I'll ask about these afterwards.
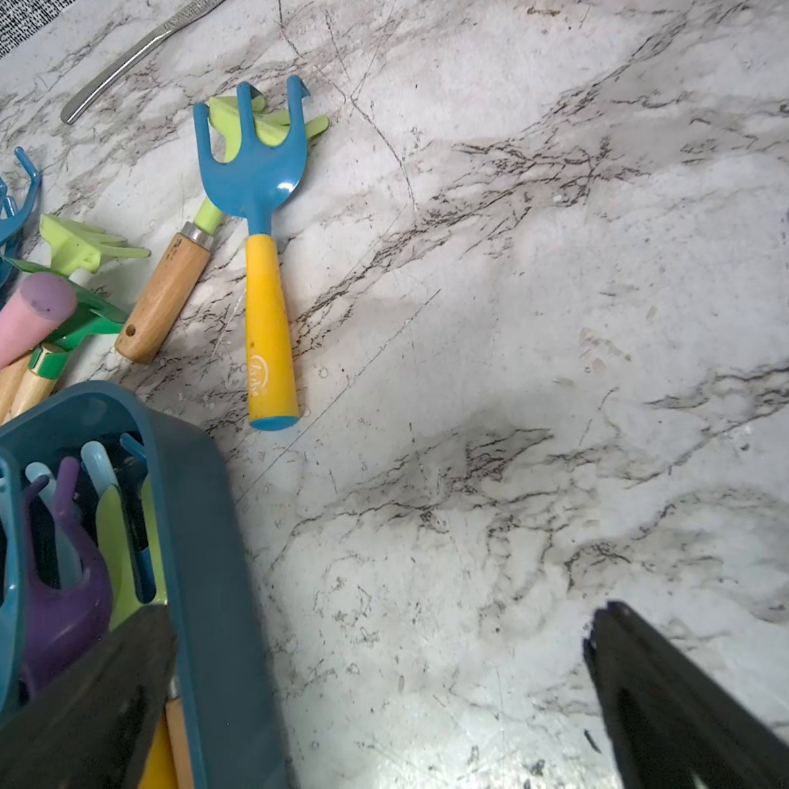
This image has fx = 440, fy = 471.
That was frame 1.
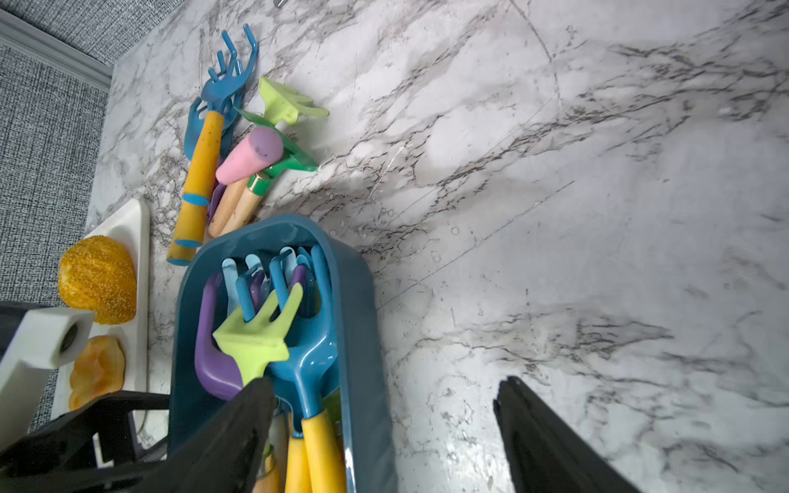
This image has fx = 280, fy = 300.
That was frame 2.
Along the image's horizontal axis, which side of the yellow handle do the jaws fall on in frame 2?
right
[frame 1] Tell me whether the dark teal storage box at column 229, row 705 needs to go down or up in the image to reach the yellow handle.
up
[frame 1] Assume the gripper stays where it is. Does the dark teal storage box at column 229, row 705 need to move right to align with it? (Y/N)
Y
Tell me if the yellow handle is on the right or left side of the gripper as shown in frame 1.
left
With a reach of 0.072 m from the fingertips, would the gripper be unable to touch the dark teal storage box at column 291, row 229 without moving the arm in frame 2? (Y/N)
Y
